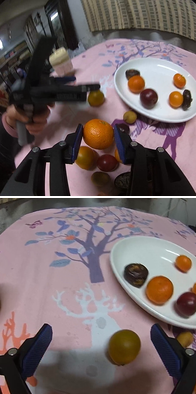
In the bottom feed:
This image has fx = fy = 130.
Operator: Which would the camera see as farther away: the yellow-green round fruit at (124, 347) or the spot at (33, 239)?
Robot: spot at (33, 239)
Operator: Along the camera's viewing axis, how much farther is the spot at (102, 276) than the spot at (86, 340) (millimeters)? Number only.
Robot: 73
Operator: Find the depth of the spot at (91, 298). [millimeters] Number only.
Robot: 197
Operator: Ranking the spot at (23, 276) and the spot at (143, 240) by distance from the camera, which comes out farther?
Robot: spot at (143, 240)
